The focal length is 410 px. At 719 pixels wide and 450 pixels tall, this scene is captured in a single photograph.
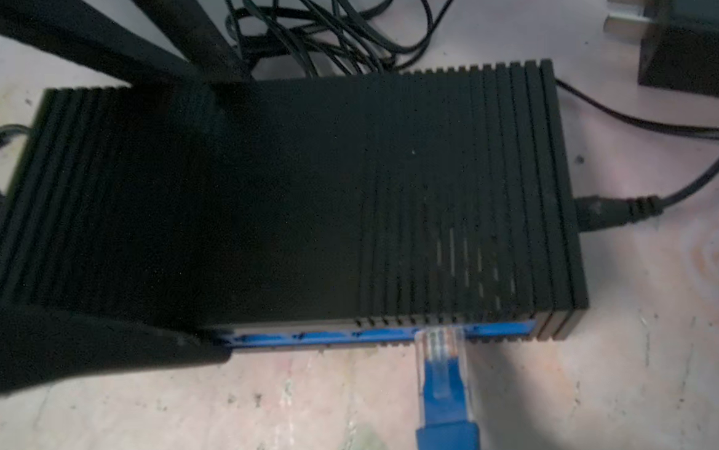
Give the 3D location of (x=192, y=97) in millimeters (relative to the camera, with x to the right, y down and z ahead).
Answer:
(-43, -32, 130)

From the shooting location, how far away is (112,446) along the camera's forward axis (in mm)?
128

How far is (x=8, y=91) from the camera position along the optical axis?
189 mm

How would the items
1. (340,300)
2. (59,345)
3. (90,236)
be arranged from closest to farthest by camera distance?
(59,345)
(340,300)
(90,236)

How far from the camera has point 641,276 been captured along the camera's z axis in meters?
0.11

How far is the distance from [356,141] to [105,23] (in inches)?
2.82

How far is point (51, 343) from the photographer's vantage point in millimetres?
72

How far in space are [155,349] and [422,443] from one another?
0.06 meters

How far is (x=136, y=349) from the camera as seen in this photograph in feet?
0.28

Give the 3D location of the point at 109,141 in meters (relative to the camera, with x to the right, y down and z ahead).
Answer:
(-0.063, -0.020, 0.129)

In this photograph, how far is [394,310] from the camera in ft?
0.30

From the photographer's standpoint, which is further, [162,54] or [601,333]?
[162,54]

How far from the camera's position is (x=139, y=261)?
0.11 m

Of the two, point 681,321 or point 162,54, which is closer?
point 681,321

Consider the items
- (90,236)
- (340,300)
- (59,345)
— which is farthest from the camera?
(90,236)

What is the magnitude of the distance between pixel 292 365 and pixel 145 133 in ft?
0.23

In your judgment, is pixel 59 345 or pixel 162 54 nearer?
pixel 59 345

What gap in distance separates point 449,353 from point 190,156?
82 mm

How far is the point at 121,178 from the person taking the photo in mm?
123

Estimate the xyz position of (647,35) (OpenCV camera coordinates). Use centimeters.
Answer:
(9.6, -6.0, 12.7)

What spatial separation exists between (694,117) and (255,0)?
0.17 m

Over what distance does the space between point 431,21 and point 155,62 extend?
0.09 meters

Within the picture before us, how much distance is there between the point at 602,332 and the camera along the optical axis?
104 millimetres
